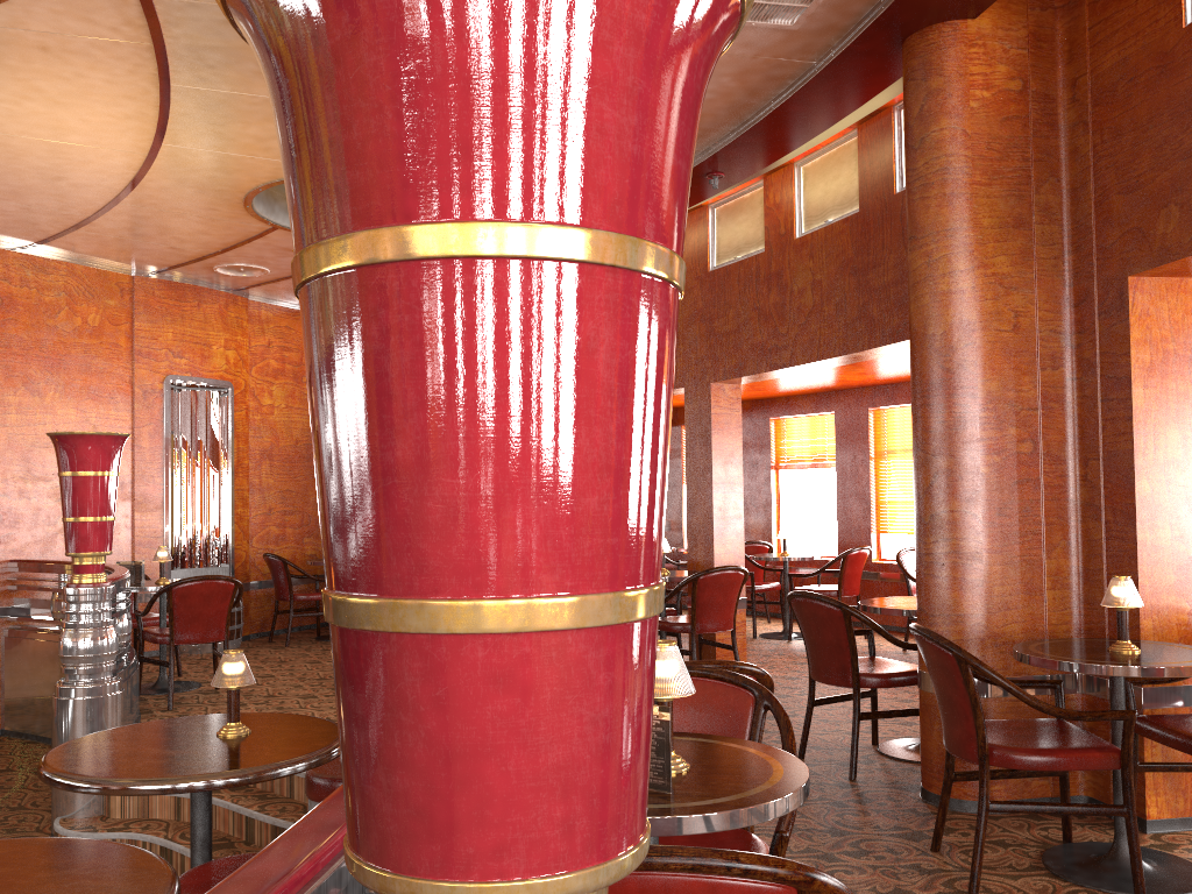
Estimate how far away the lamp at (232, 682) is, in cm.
314.5
